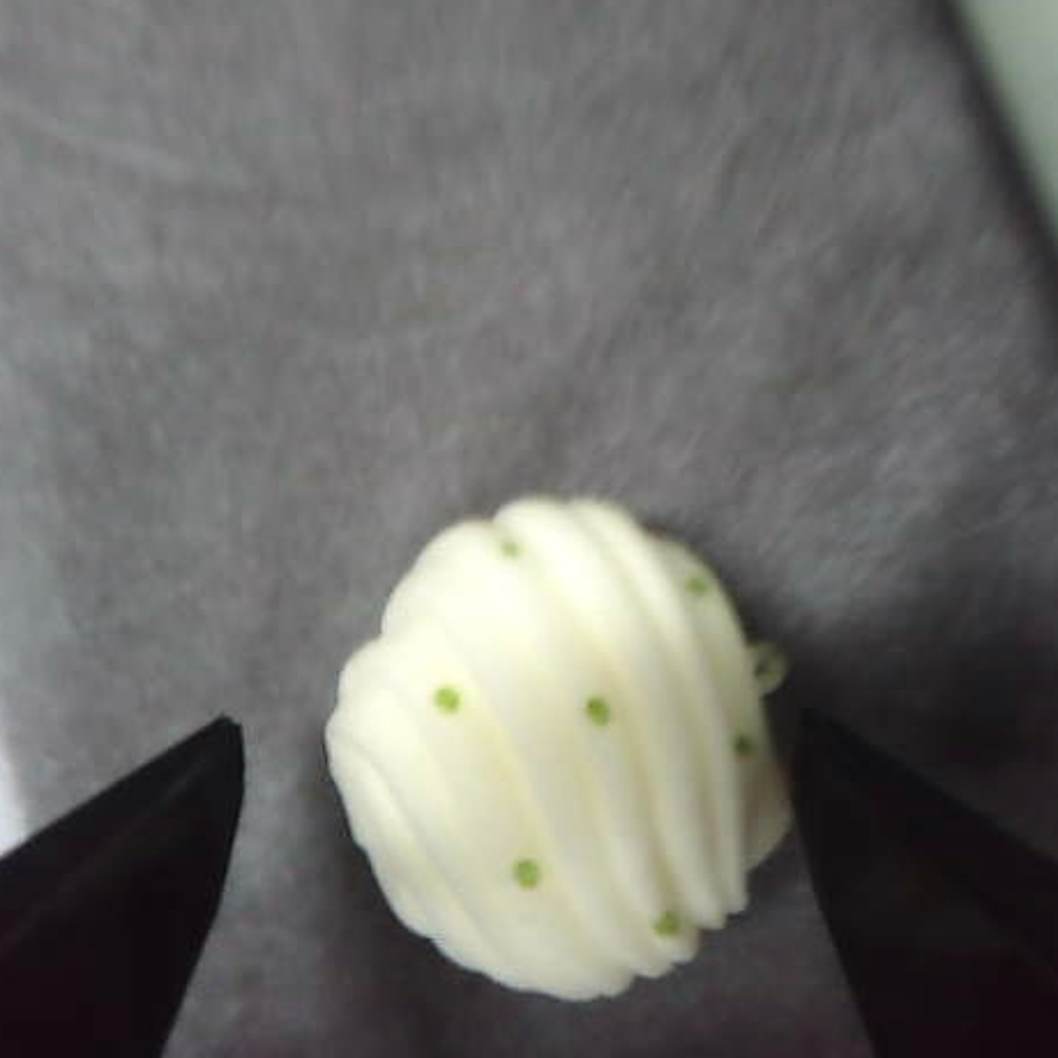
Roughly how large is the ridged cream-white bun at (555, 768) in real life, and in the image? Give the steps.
Actual size ≈ 5.3 cm
Endpoints: (441, 947), (693, 556)
Size in the image = √((693 - 441)² + (947 - 556)²) = 465 px
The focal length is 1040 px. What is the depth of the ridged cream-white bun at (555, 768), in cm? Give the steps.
Distance from the camera = focal length × actual size / size in the image = 1040 × 5.3 / 465 = 11.9 cm
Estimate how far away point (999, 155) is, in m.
0.148
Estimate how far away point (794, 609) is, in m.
0.140
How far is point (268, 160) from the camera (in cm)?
14.6
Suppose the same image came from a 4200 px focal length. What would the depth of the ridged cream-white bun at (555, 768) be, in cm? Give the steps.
Distance from the camera = focal length × actual size / size in the image = 4200 × 5.3 / 465 = 47.9 cm
